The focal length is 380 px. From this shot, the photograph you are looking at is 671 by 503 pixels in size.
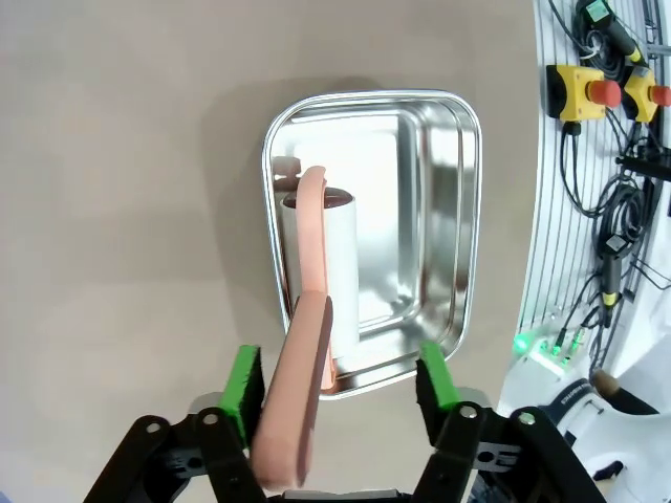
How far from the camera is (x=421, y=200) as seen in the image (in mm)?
262

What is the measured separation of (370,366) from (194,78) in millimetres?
219

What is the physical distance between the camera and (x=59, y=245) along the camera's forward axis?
196 millimetres

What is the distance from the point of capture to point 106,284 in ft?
0.707

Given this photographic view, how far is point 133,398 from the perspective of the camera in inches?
9.83

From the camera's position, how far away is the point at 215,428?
3.71 inches

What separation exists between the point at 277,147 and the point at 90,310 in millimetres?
164

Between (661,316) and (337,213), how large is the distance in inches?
45.98

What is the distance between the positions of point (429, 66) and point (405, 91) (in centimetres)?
8.0

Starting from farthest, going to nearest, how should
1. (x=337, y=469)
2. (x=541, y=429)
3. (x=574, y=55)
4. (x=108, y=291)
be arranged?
(x=574, y=55)
(x=337, y=469)
(x=108, y=291)
(x=541, y=429)

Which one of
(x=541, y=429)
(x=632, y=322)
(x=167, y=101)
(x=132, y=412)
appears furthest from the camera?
(x=632, y=322)

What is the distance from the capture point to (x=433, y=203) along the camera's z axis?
0.257m

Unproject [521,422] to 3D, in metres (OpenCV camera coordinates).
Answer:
(0.056, 0.049, 0.097)

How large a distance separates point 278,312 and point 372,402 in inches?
5.46

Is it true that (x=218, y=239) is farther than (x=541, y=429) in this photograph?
Yes

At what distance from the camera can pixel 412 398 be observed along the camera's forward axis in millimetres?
351

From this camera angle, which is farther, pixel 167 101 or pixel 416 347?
pixel 416 347

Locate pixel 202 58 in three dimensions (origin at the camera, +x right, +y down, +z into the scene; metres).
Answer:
(-0.075, -0.114, 0.189)

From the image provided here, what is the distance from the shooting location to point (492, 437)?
9.9 cm

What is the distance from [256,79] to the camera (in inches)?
8.04

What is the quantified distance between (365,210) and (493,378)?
264 mm

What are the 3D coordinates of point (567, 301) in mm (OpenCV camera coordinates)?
(452, 85, 639)

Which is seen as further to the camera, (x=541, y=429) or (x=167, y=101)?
(x=167, y=101)
